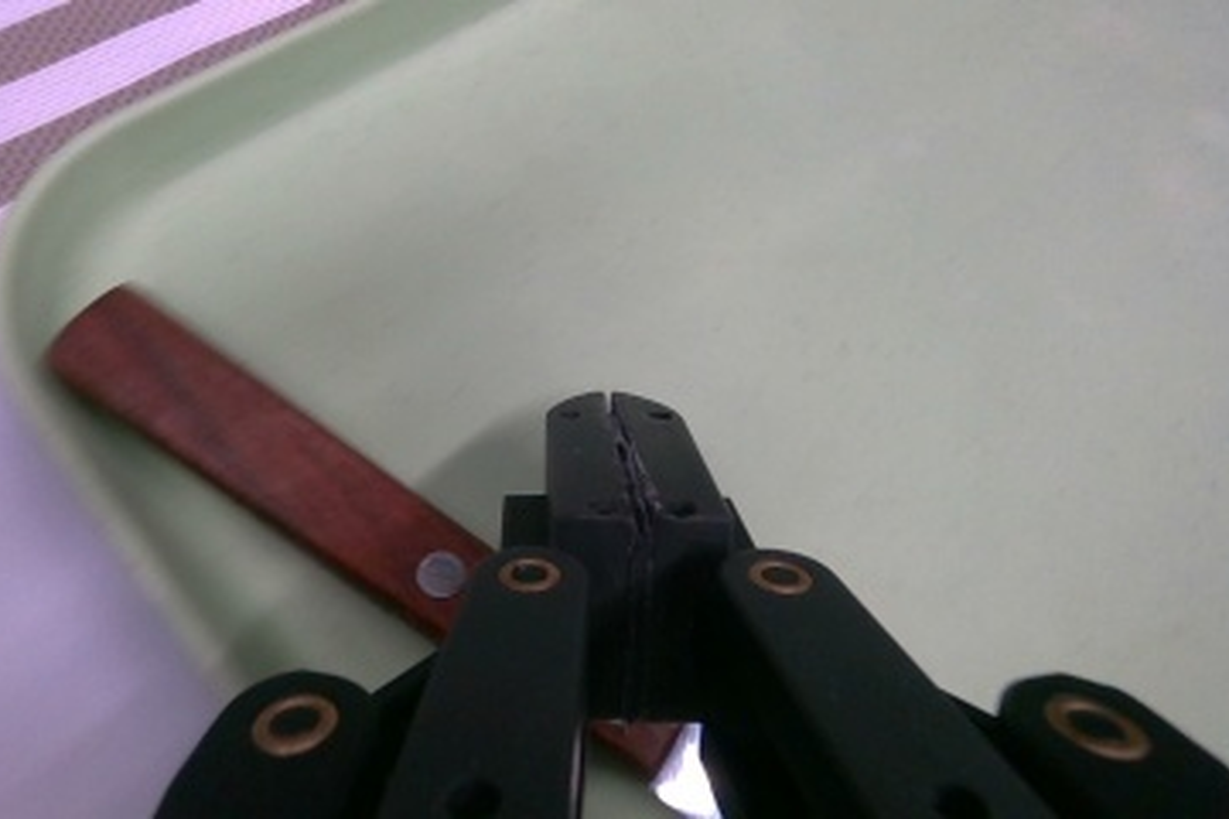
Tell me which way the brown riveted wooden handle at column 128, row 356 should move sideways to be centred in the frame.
right
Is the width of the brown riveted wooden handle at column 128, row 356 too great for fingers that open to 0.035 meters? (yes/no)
no
